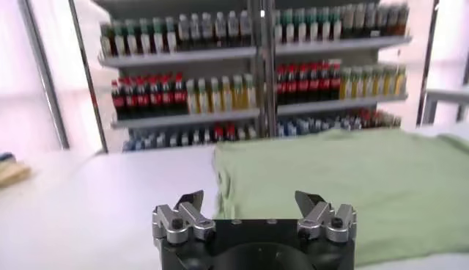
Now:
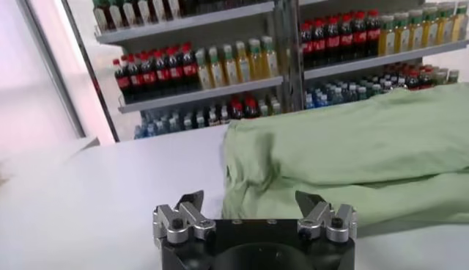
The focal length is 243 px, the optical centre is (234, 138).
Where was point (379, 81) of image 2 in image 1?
[340, 120]
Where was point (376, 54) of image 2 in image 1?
[337, 98]
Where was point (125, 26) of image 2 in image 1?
[127, 53]
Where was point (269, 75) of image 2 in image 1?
[248, 107]
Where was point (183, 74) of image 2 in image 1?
[173, 99]
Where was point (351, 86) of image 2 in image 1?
[317, 122]
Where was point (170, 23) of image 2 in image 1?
[166, 55]
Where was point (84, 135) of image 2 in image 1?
[68, 146]
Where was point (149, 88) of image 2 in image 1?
[141, 109]
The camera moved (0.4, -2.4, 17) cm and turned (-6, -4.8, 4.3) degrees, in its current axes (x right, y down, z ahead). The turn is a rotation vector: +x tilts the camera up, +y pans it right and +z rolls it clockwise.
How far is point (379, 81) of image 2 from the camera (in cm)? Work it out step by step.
In image 1: (340, 120)
Lens distortion: small
With the camera's turn undone = (340, 120) rotated by (6, 4.8, -4.3) degrees = (364, 84)
Shift in x = 364 − 379 = -15 px
Pixels from centre = 364 − 234 = 130 px
Depth = (focal length × move right − pixels from centre × move ahead) / shift = (243 × 0.4 − 130 × 17) / (-15) = (97.2 − 2210) / (-15) = -2112.8 / (-15) = 140.9 cm
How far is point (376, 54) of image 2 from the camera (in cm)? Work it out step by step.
In image 1: (337, 98)
Lens distortion: small
With the camera's turn undone = (337, 98) rotated by (6, 4.8, -4.3) degrees = (360, 60)
Shift in x = 360 − 376 = -16 px
Pixels from centre = 360 − 234 = 126 px
Depth = (focal length × move right − pixels from centre × move ahead) / shift = (243 × 0.4 − 126 × 17) / (-16) = (97.2 − 2142) / (-16) = -2044.8 / (-16) = 127.8 cm
